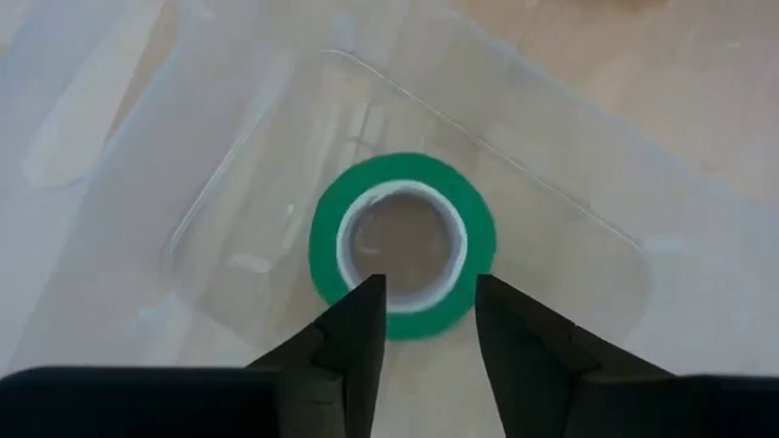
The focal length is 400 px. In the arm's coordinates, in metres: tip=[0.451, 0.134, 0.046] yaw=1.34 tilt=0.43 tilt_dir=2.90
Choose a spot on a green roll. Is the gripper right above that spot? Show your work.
Green roll: pixel (415, 172)
Spot straight below the gripper: (419, 281)
Error right in the picture: about -0.002 m
Error up in the picture: about 0.039 m
Picture right, in the arm's axes = (cos(yaw), sin(yaw)) = (cos(1.34), sin(1.34)) = (0.229, 0.973)
Picture up, in the arm's axes = (-sin(yaw), cos(yaw)) = (-0.973, 0.229)
Move = error right * picture right + error up * picture up = -0.002 * (0.229, 0.973) + 0.039 * (-0.973, 0.229) = (-0.038, 0.007) m
Target = tip + move = (0.451, 0.134) + (-0.038, 0.007) = (0.413, 0.141) m
Length of the move = sqrt((-0.038)^2 + 0.007^2) = 0.039 m
Lined up (within 0.02 m)? 0.039 >= 0.02, so no
